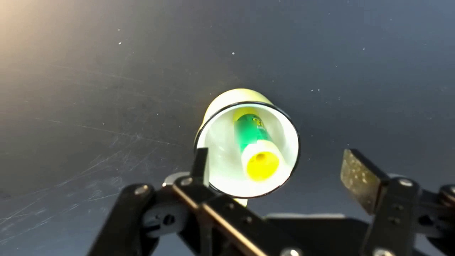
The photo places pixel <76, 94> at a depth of 29.4 centimeters.
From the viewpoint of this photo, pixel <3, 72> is 28.3 centimeters away.
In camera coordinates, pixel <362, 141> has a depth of 32.7 centimeters.
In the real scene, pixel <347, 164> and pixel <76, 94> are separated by 28.5 centimeters, point to point.
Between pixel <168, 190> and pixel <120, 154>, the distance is 23.1 centimeters.
